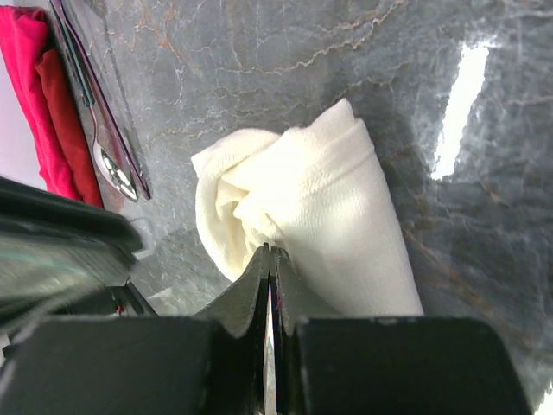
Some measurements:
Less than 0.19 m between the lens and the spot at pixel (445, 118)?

yes

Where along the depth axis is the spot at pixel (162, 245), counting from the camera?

Looking through the camera, the spot at pixel (162, 245) is about 0.30 m away.

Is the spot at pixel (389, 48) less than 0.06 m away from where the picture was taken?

no

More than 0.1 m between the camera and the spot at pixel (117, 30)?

yes

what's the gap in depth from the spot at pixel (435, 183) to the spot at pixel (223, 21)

The front-to-back separation from the spot at pixel (435, 183) back to the spot at pixel (223, 21) is 0.05 m.

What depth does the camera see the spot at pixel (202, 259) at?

The camera sees the spot at pixel (202, 259) at a depth of 0.24 m.

